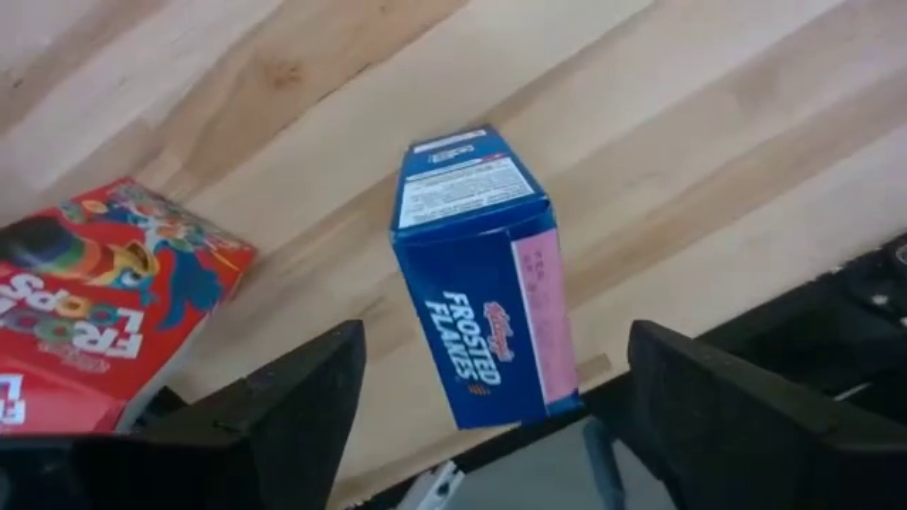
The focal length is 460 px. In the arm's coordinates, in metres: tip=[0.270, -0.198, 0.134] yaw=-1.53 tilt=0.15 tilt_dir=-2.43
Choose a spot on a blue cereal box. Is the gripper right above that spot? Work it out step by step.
Blue cereal box: at (474, 227)
Going straight down, the gripper lands at: (490, 305)
Offset right in the image ≈ -0.004 m
Offset up in the image ≈ 0.021 m
Image right, in the arm's axes = (cos(yaw), sin(yaw)) = (cos(-1.53), sin(-1.53)) = (0.041, -0.999)
Image up, in the arm's axes = (-sin(yaw), cos(yaw)) = (0.999, 0.041)
Move = offset right · image right + offset up · image up = -0.004 · (0.041, -0.999) + 0.021 · (0.999, 0.041) = (0.021, 0.005) m
Target = tip + move = (0.270, -0.198) + (0.021, 0.005) = (0.291, -0.193) m
Length of the move = √(0.021² + 0.005²) = 0.022 m
Lined up (within 0.02 m)? 0.022 ≥ 0.02, so no
